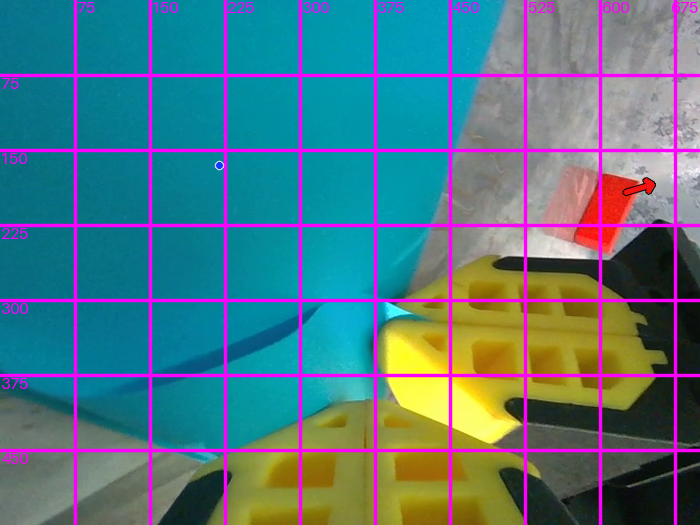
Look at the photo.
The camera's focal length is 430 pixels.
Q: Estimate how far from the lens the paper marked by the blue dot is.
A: It's roughly 5.8 cm from the lens.
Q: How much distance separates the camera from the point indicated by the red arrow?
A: I'd say 54.9 cm.
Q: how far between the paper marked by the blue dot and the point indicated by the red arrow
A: That's roughly 64.1 cm.
